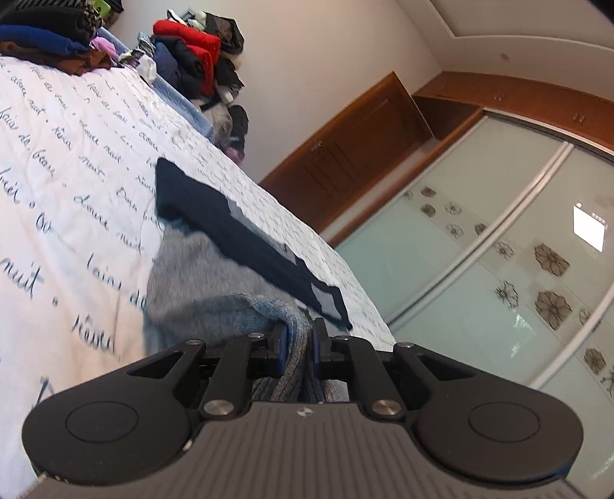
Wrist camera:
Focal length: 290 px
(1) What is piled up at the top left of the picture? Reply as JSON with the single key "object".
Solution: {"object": "clothes"}
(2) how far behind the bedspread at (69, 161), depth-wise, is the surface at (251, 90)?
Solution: 2.03 m
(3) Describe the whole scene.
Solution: The tilted view shows a bed with a white patterned cover, with a grey and navy garment lying on it and more clothes heaped toward the back and left. A large cupboard with pale, flower-decorated panels and brown wood stands on the right. Black gripper parts fill the bottom of the view, and some grey fabric is bunched up between them.
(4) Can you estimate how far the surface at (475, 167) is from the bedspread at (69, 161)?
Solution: 1.92 m
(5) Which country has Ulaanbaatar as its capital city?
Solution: Ulaanbaatar is the capital of Mongolia.
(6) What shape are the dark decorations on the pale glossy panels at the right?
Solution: They are shaped like flowers with several petals.
